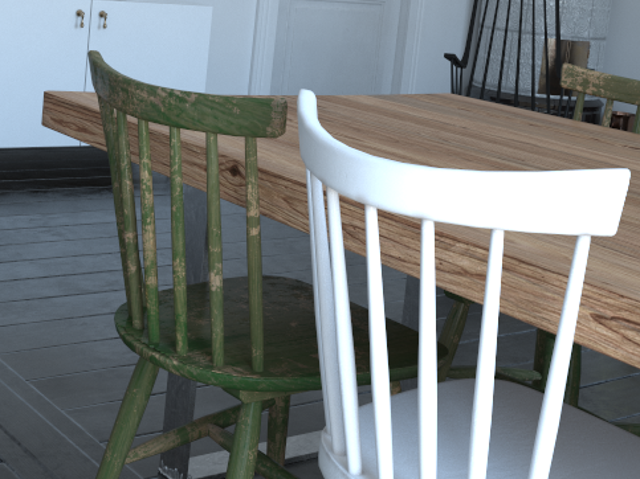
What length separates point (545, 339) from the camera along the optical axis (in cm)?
243

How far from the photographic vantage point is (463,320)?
7.31 feet

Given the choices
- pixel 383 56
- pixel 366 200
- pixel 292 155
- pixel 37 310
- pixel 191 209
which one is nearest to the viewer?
pixel 366 200

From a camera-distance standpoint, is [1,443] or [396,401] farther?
[1,443]

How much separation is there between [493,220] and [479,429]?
0.22m

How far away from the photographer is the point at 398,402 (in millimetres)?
1552

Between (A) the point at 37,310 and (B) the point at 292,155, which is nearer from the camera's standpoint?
(B) the point at 292,155

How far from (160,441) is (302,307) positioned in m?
0.31

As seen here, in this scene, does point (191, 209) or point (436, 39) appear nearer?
point (191, 209)

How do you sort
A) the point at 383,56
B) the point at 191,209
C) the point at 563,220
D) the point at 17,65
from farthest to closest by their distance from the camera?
the point at 383,56 → the point at 17,65 → the point at 191,209 → the point at 563,220

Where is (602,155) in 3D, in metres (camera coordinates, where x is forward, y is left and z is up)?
(2.00, -0.47, 0.14)

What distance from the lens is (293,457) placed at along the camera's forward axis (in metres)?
2.39

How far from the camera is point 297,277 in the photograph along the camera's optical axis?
368 centimetres

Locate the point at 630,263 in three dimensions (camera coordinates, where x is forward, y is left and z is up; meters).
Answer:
(1.25, -0.32, -0.02)

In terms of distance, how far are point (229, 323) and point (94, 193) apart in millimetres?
2824

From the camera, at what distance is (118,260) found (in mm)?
3635

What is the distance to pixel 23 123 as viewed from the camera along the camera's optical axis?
4.58 meters

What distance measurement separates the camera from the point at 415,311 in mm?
2570

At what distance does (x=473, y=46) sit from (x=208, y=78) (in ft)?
6.17

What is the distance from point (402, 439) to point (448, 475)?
0.31ft

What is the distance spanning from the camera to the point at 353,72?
6431 millimetres

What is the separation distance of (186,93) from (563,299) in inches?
21.8

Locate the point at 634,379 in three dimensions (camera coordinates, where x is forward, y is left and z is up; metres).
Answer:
(3.15, -0.80, -0.35)
